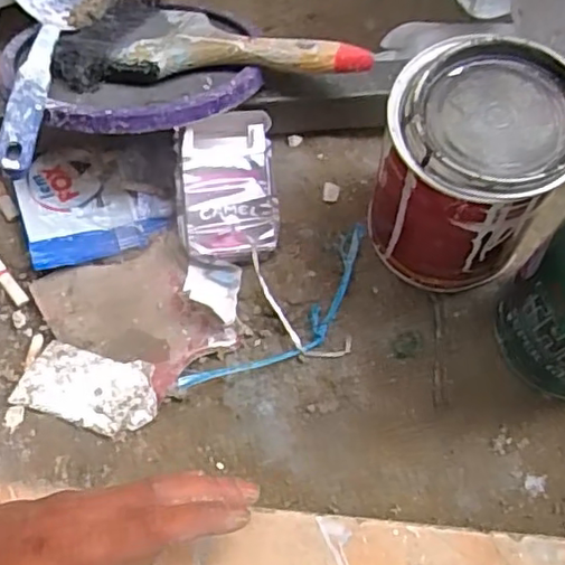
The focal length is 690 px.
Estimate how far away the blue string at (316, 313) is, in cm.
45.3
